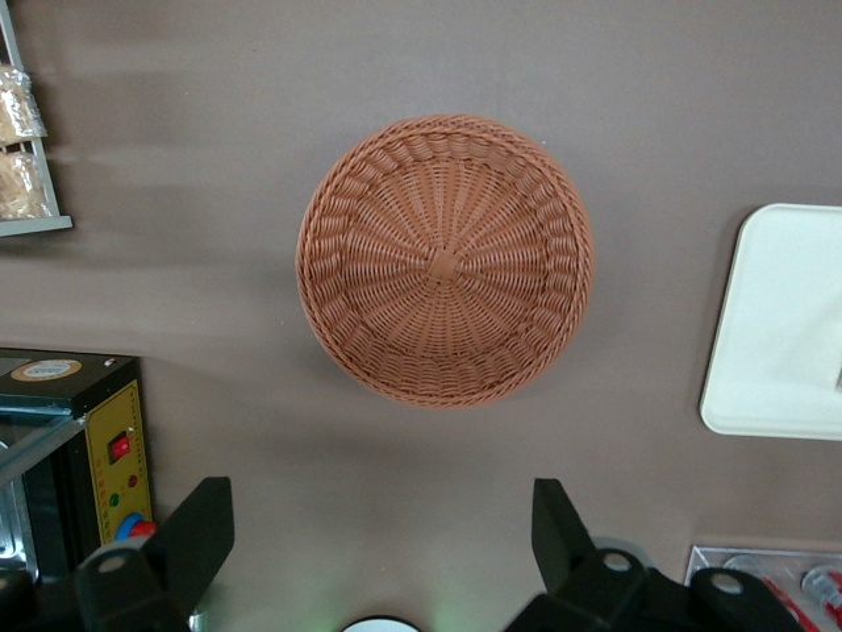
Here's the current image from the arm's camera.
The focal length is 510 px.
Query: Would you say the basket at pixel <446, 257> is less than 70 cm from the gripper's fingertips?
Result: Yes.
